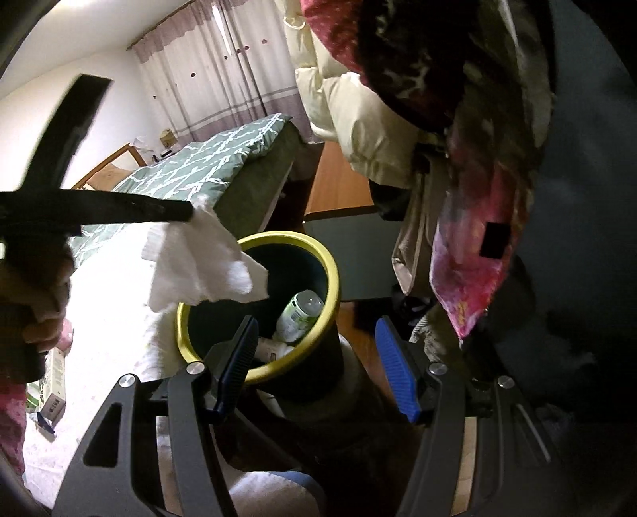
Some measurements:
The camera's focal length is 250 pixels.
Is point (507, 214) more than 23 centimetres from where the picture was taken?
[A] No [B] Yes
[A]
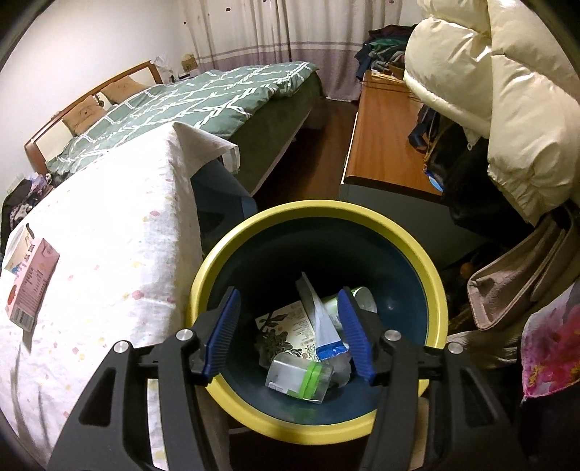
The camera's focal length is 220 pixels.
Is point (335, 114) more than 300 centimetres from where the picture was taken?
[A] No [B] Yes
[A]
